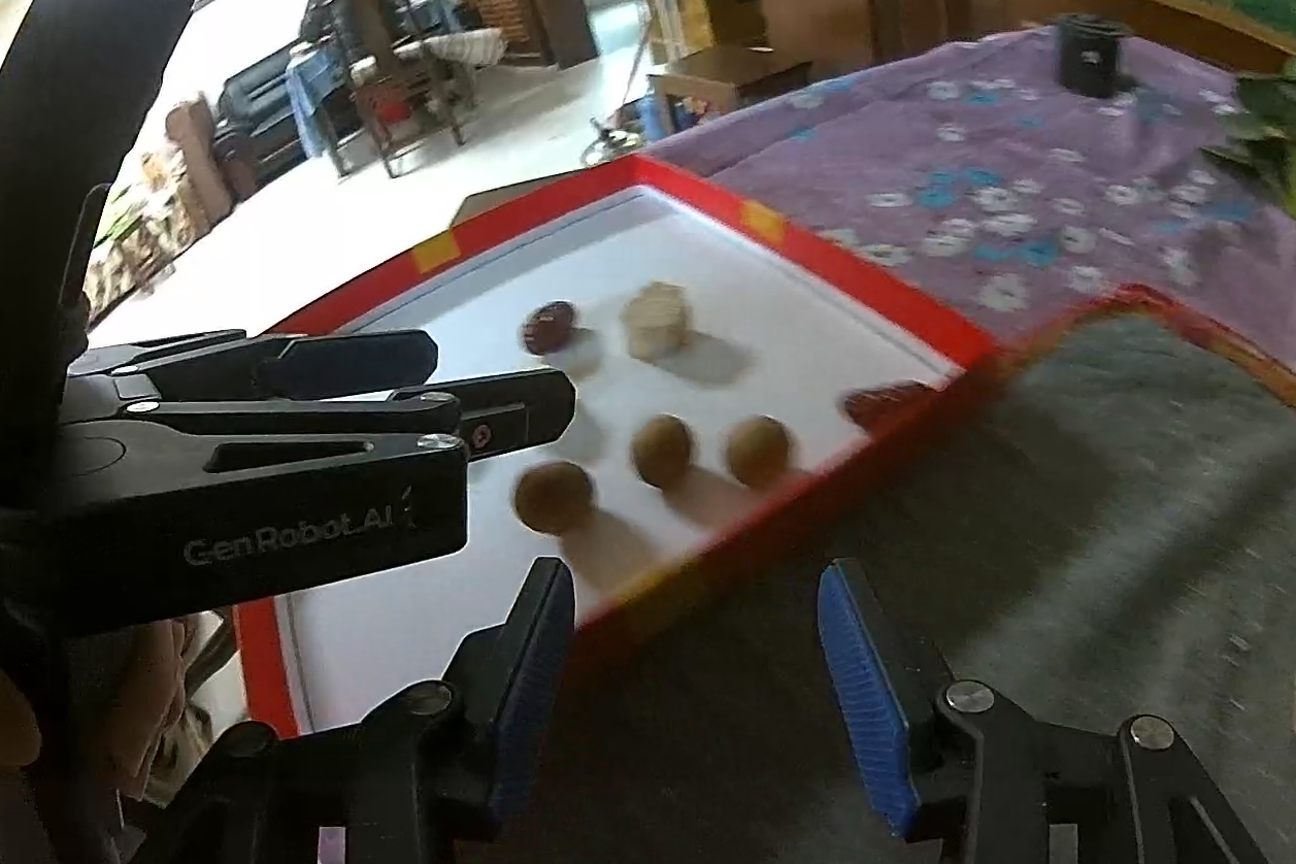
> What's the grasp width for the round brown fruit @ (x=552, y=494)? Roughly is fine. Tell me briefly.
roughly 25 mm
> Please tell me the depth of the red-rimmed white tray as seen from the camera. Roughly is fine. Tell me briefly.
Roughly 254 mm.
